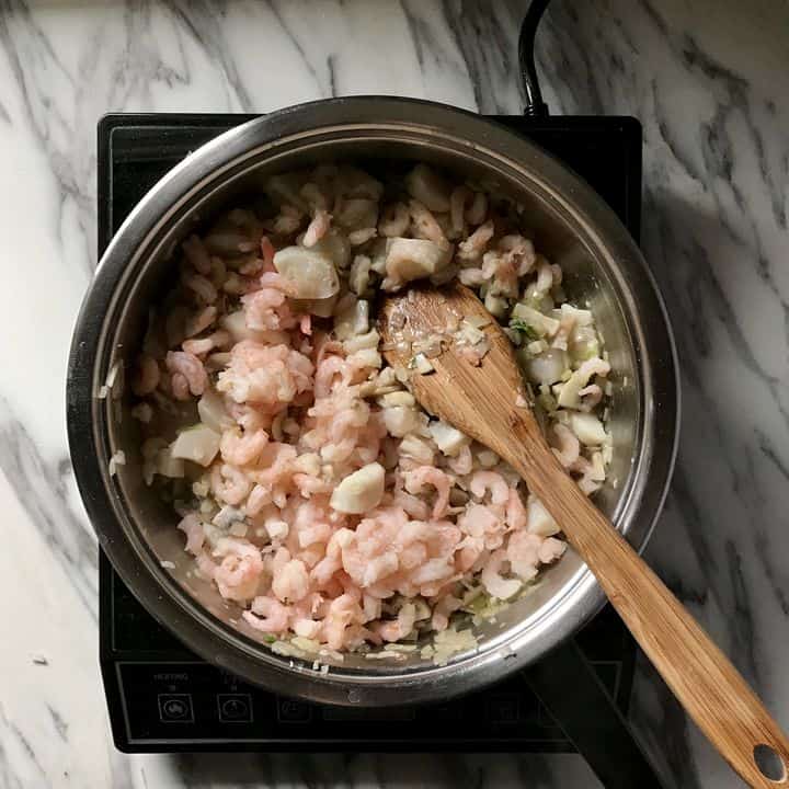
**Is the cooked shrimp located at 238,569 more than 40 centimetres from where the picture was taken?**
yes

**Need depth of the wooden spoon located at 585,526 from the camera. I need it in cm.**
71.1 centimetres

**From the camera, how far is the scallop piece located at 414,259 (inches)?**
29.6 inches

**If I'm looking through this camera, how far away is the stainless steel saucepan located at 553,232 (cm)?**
75.6 centimetres

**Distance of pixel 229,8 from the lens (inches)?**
32.4 inches

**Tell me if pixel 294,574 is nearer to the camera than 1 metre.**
yes

